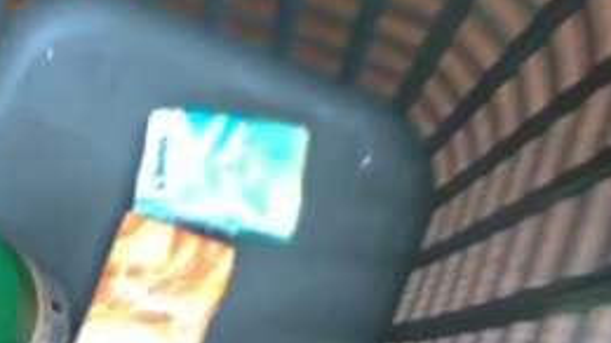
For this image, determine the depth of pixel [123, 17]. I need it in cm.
I'd estimate 39.7 cm.
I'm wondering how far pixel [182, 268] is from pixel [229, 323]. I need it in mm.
They're about 38 mm apart.
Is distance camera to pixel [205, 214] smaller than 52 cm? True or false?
true
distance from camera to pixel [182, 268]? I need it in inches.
Roughly 13.4 in from the viewpoint.
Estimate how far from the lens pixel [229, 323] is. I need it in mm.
356 mm, roughly.
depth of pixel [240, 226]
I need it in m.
Estimated at 0.350 m.
